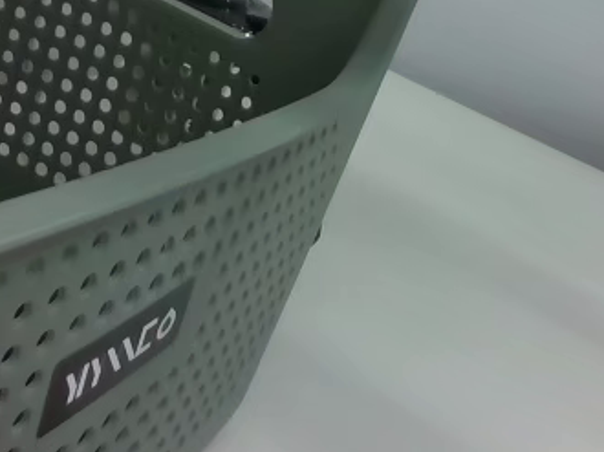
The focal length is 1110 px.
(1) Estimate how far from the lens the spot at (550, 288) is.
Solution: About 646 mm from the camera.
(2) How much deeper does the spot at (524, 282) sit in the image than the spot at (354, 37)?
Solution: Approximately 242 mm.
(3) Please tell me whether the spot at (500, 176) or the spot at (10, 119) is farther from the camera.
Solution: The spot at (500, 176) is the farther one.
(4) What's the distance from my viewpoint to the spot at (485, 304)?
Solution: 595 mm or so.
